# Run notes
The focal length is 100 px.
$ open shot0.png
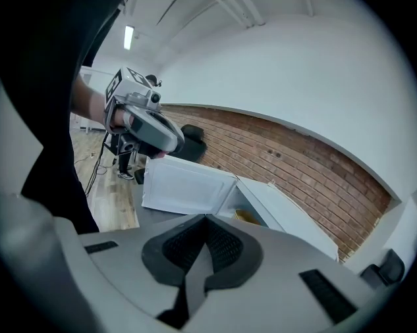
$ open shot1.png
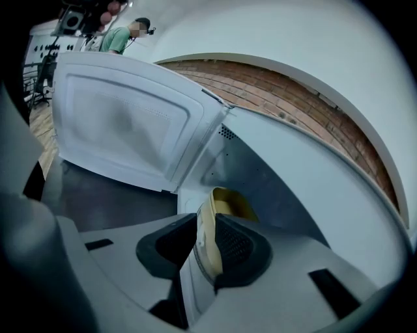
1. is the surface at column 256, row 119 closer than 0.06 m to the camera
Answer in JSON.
{"result": false}
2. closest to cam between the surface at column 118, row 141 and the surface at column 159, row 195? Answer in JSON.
{"result": "surface at column 118, row 141"}
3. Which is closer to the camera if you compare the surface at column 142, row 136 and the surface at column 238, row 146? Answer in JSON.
{"result": "surface at column 142, row 136"}
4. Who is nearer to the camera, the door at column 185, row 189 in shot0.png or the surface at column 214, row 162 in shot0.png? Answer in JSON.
{"result": "door at column 185, row 189 in shot0.png"}
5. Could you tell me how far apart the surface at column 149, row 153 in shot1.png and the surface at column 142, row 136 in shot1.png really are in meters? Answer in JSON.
{"result_m": 0.035}
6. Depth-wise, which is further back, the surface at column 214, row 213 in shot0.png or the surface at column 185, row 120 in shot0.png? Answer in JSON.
{"result": "surface at column 185, row 120 in shot0.png"}
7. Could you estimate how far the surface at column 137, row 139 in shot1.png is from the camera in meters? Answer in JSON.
{"result_m": 0.153}
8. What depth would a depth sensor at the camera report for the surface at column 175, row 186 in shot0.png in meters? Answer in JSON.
{"result_m": 0.365}
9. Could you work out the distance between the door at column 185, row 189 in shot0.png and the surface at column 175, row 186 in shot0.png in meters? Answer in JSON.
{"result_m": 0.043}
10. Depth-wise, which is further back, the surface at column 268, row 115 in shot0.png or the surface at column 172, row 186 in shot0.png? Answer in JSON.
{"result": "surface at column 268, row 115 in shot0.png"}
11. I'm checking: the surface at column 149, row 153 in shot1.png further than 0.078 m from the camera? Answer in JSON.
{"result": true}
